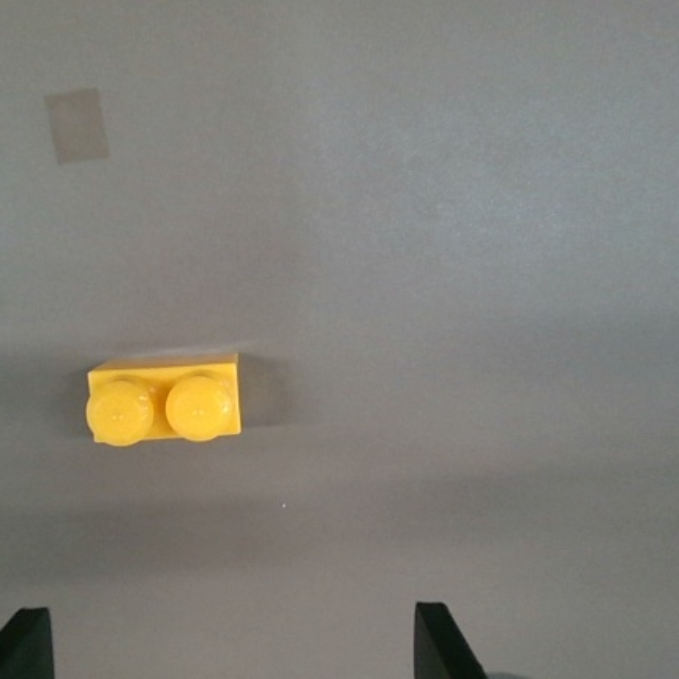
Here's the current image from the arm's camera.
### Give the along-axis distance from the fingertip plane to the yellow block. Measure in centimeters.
8.4 centimetres

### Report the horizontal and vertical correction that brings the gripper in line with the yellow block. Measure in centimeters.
4.0 centimetres to the left, then 5.0 centimetres up

